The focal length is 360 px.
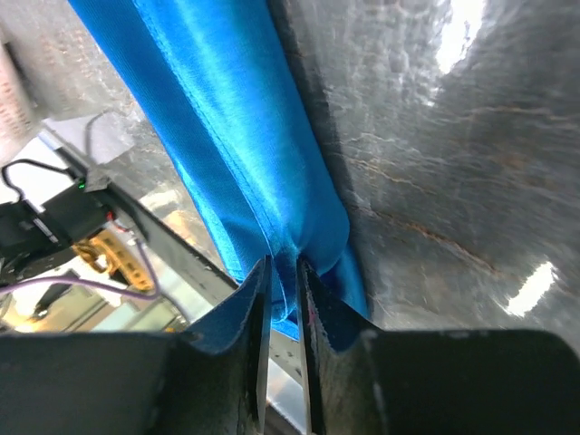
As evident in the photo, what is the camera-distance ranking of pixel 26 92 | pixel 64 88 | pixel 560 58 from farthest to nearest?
pixel 26 92
pixel 64 88
pixel 560 58

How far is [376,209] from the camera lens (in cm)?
10.3

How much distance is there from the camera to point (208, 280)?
347 mm

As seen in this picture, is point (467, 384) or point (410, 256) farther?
point (410, 256)

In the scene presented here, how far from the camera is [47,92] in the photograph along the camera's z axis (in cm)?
31.7

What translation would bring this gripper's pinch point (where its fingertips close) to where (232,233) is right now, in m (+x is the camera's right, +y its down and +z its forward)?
(-0.023, -0.014, 0.008)

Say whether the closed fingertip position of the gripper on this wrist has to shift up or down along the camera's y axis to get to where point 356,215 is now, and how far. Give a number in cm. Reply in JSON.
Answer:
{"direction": "up", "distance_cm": 2.2}

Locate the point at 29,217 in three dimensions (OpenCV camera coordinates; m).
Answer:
(-0.297, -0.002, 0.403)

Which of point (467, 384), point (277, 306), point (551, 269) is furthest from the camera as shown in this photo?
point (277, 306)

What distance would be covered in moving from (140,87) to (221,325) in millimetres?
89

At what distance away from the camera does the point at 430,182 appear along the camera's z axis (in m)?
0.083

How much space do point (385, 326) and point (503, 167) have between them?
98 mm

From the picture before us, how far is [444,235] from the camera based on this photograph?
91 millimetres

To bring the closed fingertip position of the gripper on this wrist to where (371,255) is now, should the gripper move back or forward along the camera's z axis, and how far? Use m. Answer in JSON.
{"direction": "back", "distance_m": 0.028}

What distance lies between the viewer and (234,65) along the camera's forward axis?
86mm

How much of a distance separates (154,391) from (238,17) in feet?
0.257

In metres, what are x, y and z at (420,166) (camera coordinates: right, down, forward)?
(0.031, -0.012, 0.082)

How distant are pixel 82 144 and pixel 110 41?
29.4 centimetres

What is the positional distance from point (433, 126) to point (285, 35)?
0.041 m

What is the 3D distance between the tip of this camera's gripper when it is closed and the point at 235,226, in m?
0.028

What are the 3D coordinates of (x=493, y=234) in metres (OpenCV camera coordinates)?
(0.047, 0.004, 0.080)

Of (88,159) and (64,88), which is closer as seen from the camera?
(64,88)

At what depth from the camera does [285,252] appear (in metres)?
0.124

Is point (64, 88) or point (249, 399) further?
point (64, 88)

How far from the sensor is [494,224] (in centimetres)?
7.8

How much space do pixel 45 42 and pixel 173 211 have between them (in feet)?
0.444

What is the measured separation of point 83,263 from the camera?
699 mm
